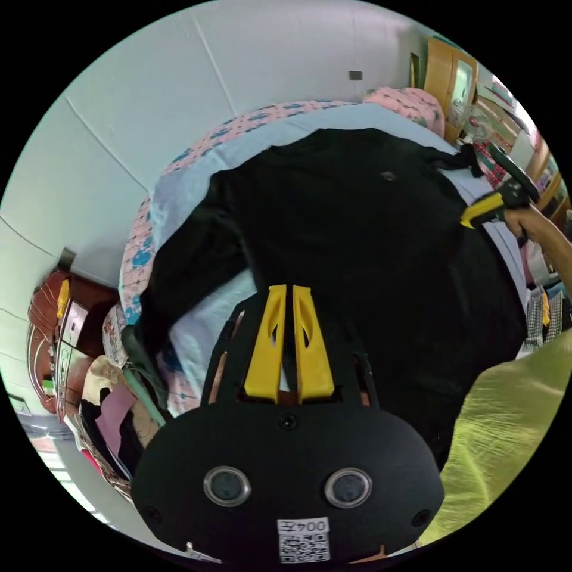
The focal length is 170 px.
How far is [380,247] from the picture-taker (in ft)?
0.968

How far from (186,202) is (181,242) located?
17.1 centimetres

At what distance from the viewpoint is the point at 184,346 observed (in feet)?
0.953

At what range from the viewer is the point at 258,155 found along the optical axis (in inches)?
16.19

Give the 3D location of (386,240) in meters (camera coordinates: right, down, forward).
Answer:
(0.195, -0.102, 0.297)

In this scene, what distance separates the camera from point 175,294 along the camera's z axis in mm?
313

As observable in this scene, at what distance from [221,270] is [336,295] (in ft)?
0.736

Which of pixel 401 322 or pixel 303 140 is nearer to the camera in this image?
pixel 401 322

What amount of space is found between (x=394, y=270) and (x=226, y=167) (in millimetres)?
558

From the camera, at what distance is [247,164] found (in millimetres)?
405

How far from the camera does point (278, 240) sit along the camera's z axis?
0.313 metres

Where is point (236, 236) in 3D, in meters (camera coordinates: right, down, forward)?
(-0.111, -0.114, 0.333)

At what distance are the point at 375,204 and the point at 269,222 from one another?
24.0cm

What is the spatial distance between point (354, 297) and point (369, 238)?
12.5cm

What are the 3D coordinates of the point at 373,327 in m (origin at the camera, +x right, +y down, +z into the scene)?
(0.145, 0.062, 0.267)

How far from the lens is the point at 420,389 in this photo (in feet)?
0.765

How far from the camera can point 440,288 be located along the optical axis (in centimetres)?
26.0

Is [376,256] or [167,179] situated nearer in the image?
[376,256]

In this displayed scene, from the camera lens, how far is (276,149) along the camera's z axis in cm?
41.0

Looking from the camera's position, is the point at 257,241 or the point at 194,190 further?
the point at 194,190

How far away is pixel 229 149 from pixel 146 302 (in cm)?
59.2
